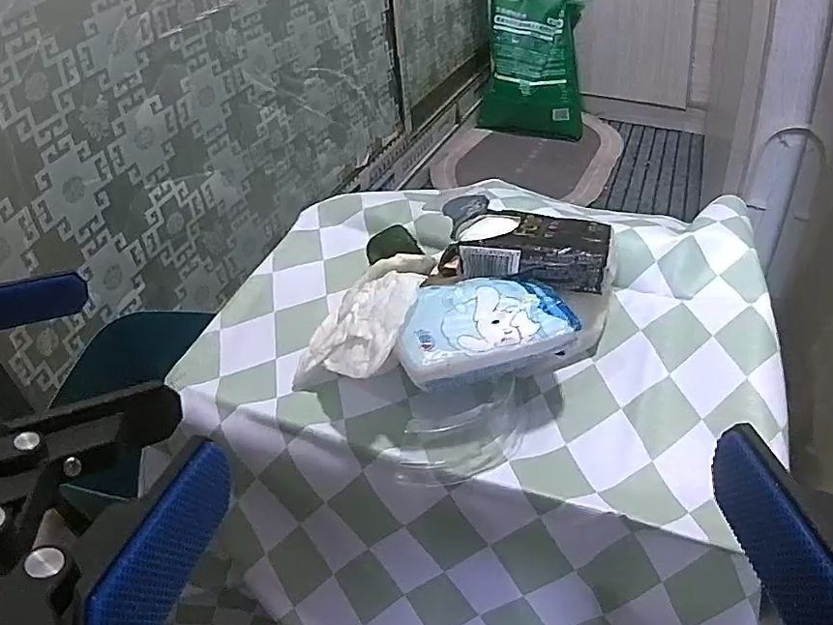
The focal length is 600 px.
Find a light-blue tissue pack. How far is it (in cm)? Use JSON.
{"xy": [491, 331], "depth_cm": 23.7}
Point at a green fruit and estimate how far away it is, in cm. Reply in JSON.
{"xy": [390, 244], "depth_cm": 31.5}
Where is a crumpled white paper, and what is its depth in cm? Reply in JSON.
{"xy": [356, 331], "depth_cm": 24.1}
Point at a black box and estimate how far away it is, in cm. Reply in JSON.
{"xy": [550, 249], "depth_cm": 27.4}
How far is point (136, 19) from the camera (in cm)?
53.7
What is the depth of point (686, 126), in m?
1.45
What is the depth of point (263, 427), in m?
0.24
